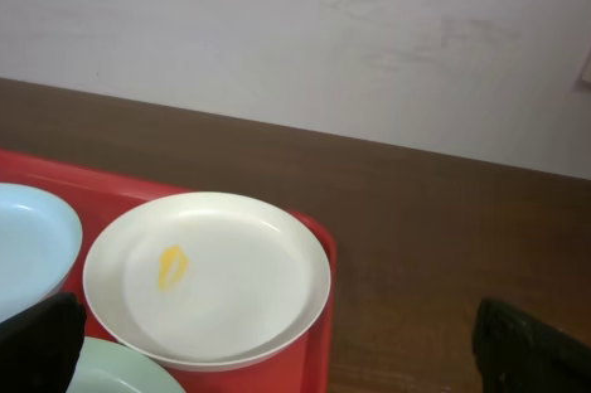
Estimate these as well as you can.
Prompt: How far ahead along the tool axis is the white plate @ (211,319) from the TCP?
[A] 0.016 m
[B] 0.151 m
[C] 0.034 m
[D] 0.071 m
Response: B

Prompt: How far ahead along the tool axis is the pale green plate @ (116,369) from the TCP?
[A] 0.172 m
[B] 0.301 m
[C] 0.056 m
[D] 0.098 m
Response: D

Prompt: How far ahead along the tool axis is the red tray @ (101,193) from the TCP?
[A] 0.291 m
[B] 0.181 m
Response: A

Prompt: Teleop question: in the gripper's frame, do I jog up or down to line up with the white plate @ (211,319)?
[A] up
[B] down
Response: B

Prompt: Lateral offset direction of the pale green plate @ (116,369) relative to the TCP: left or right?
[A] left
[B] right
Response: A

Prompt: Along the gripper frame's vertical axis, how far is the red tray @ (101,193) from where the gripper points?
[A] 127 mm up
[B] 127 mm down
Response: B

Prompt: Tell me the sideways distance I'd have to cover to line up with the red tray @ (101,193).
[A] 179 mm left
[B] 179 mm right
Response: A

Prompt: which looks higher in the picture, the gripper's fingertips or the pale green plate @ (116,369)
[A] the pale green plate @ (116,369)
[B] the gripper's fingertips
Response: B

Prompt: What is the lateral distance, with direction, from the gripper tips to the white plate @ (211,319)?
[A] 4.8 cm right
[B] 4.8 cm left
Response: B

